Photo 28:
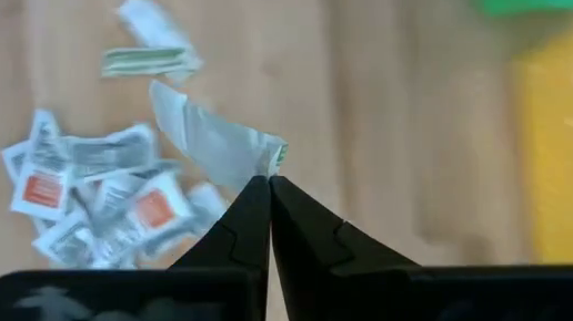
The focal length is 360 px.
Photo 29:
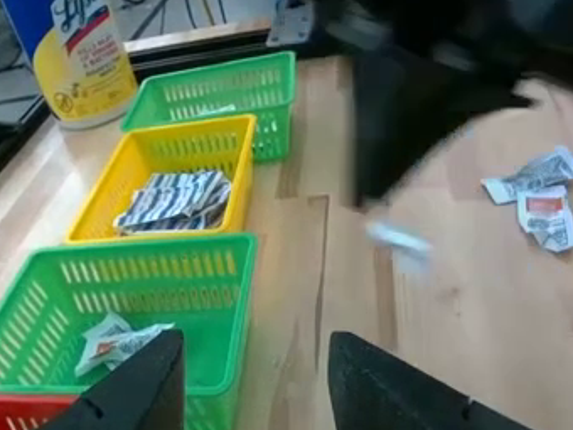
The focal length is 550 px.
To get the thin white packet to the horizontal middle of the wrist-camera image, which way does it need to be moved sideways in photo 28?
Right.

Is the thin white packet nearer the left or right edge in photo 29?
Right.

